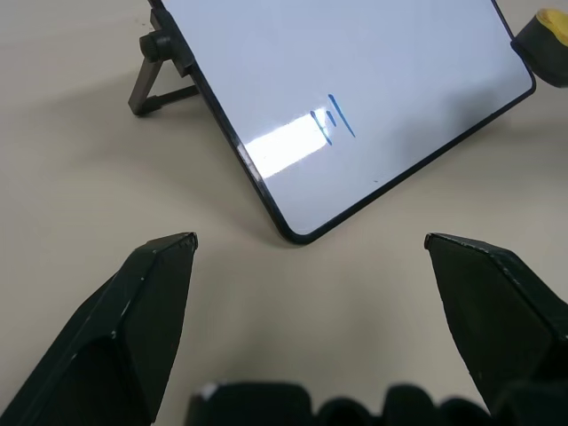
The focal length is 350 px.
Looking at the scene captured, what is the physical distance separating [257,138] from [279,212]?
0.041m

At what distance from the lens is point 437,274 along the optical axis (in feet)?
0.320

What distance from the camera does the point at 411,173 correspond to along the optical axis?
220 millimetres

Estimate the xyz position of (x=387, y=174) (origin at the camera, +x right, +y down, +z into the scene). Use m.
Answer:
(0.063, -0.024, 0.212)

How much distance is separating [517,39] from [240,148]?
156 mm

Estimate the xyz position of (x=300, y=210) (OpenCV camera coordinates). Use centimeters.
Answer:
(0.9, -0.2, 18.3)

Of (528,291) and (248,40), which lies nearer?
(528,291)

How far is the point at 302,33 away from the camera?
0.207 m

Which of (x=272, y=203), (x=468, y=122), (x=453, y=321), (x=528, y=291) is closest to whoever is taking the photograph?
(x=528, y=291)

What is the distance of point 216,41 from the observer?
183mm

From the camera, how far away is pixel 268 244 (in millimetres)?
185

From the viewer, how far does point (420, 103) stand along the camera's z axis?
9.30 inches

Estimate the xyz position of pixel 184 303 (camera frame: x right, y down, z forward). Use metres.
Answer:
(-0.027, 0.024, 0.093)

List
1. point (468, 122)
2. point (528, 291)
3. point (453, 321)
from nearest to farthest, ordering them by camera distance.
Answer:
1. point (528, 291)
2. point (453, 321)
3. point (468, 122)

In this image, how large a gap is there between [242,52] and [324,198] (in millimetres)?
90

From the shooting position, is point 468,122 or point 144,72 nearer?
point 144,72

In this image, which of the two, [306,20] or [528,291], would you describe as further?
[306,20]

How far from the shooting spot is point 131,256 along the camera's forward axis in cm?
7.5

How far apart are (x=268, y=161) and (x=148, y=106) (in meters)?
0.122

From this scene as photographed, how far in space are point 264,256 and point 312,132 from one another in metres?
0.074

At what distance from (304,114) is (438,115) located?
106 millimetres

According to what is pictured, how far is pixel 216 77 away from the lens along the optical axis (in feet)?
0.590

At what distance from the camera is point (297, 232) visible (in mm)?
180
